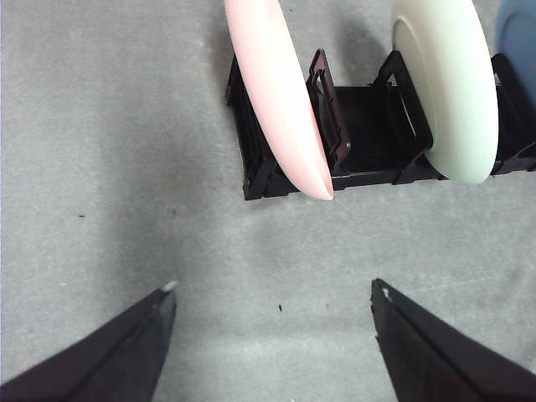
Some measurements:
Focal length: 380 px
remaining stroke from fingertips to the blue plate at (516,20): 29.6 centimeters
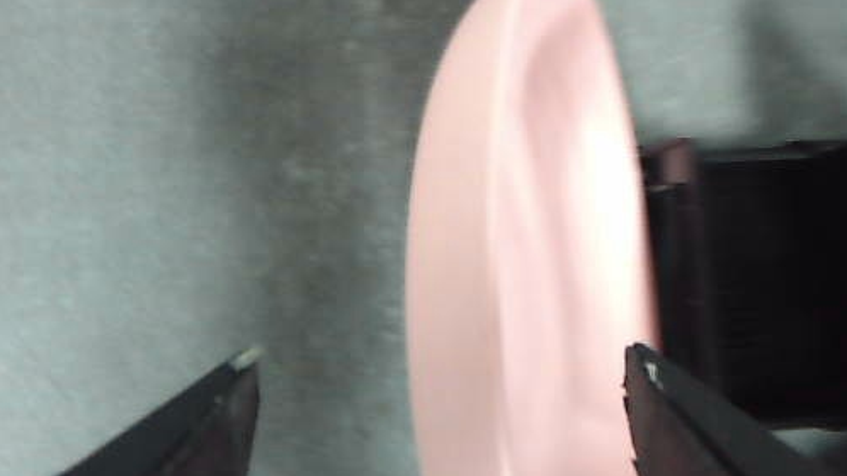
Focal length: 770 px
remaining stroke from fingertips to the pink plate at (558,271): 13.2 centimeters
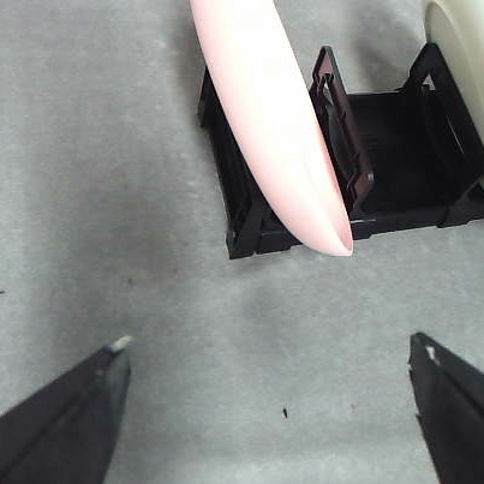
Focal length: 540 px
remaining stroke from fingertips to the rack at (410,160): 30.5 centimeters
